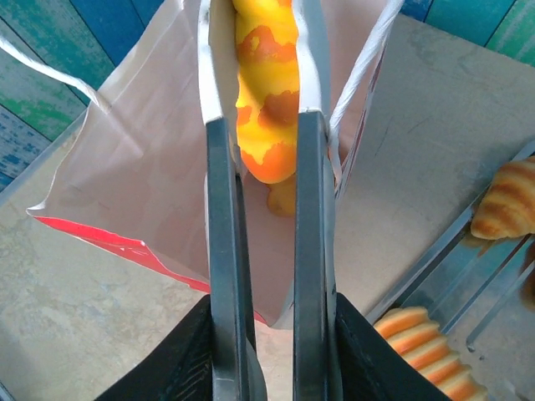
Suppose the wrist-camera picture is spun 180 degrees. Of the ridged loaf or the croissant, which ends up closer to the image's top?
The ridged loaf.
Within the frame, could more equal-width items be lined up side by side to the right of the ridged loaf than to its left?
No.
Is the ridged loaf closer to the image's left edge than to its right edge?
No.
